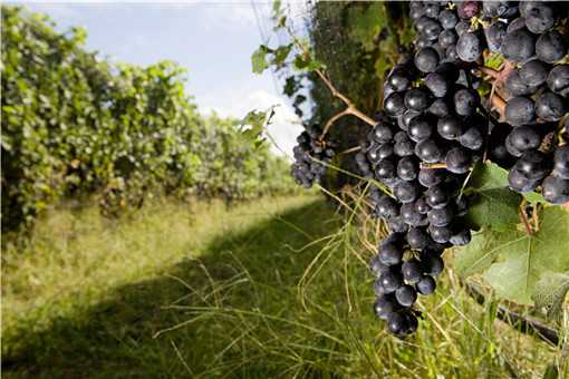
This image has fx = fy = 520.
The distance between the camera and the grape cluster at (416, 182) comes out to 286 mm.
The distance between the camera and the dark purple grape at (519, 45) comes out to 234 mm.
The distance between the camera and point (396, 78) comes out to 267 mm.
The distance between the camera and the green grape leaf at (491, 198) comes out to 282 mm.
